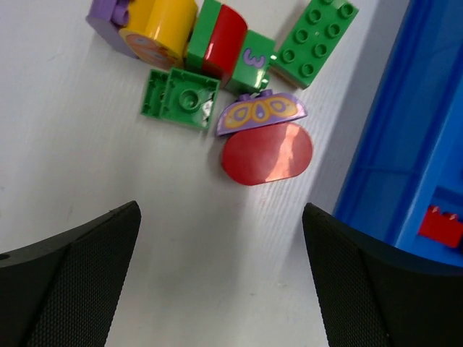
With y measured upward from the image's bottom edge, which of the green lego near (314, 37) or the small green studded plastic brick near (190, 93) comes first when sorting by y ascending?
the small green studded plastic brick

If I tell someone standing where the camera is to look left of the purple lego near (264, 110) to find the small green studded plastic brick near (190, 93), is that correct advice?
yes

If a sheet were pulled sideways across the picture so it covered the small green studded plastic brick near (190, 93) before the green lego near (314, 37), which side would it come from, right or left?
left

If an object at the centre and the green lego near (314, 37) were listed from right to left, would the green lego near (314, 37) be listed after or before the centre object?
before

